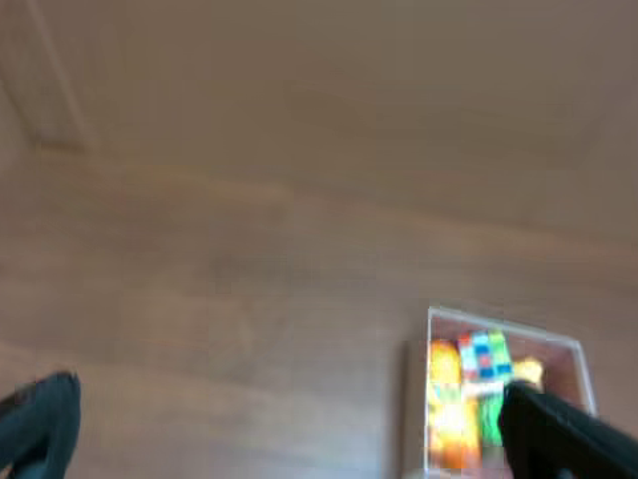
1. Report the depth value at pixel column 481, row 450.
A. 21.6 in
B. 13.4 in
A. 21.6 in
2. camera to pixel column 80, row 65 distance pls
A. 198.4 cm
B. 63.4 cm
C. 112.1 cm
B. 63.4 cm
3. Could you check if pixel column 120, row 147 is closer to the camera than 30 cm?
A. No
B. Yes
A. No
